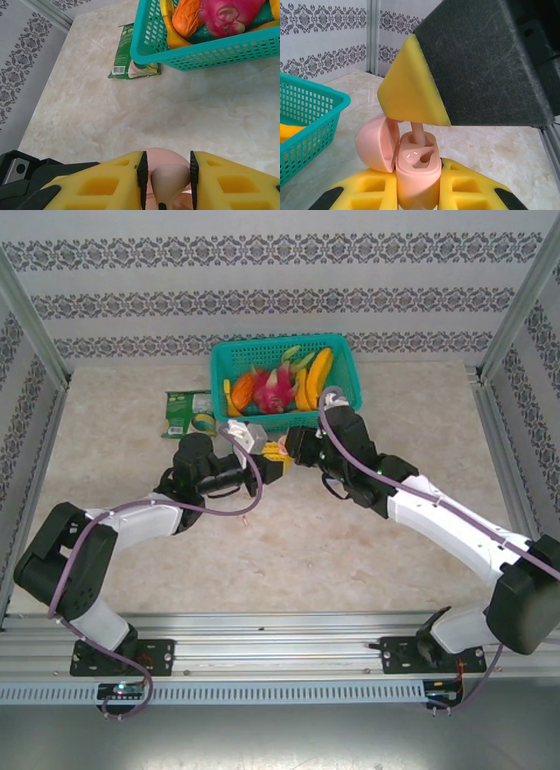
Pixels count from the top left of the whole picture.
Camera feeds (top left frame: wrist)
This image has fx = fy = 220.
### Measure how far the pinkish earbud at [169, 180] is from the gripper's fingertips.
7 millimeters

